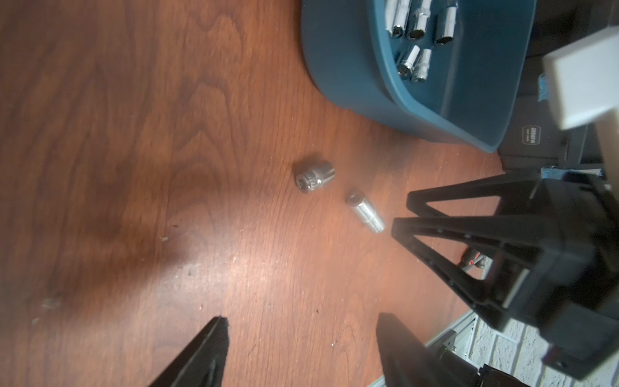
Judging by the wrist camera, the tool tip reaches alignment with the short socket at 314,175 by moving up.
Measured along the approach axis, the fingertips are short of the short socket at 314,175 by eight centimetres.
